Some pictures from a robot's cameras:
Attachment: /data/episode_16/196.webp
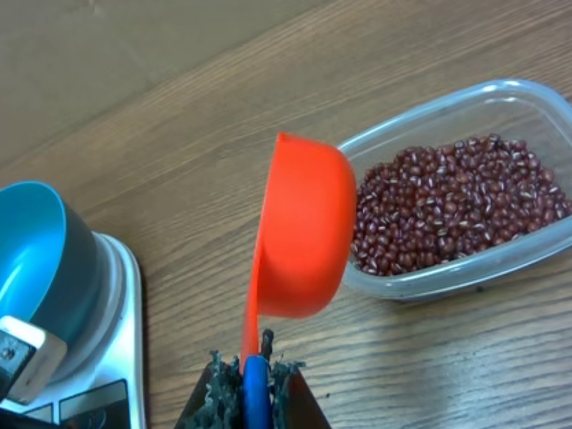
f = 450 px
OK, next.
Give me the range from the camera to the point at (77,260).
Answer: around 0.333 m
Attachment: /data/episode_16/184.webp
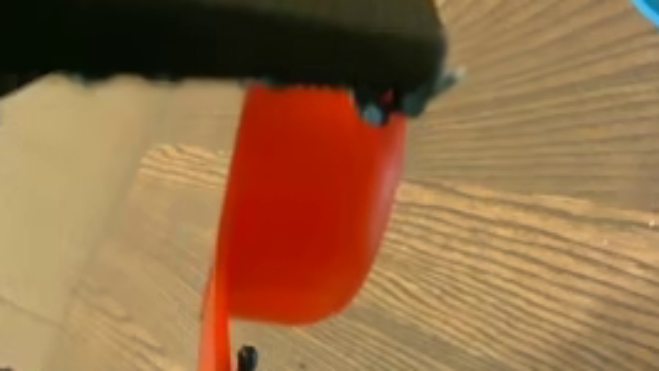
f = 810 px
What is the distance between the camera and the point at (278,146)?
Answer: around 0.119 m
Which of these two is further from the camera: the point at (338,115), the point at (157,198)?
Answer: the point at (157,198)
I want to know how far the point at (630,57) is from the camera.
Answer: around 0.349 m
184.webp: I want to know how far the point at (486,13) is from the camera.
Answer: around 0.452 m
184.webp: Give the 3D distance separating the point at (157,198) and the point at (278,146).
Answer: around 0.684 m
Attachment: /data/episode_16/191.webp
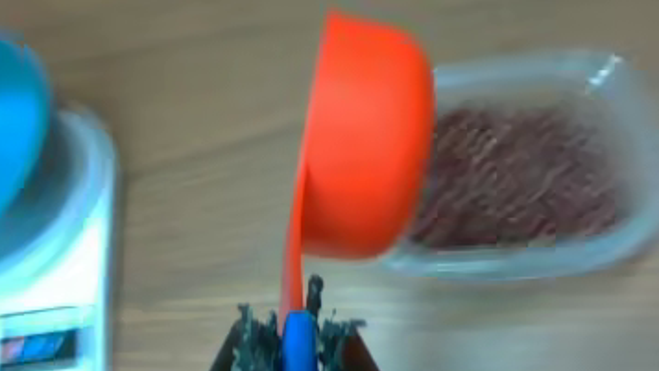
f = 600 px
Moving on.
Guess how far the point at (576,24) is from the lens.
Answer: around 0.427 m
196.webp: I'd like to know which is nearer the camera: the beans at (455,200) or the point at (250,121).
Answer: the beans at (455,200)
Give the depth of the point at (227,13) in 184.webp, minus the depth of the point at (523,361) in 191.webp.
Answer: -0.288 m
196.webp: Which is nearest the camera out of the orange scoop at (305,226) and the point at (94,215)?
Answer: the orange scoop at (305,226)
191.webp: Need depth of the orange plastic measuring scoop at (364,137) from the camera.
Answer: around 0.124 m
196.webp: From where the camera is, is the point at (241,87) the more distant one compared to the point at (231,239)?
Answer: yes
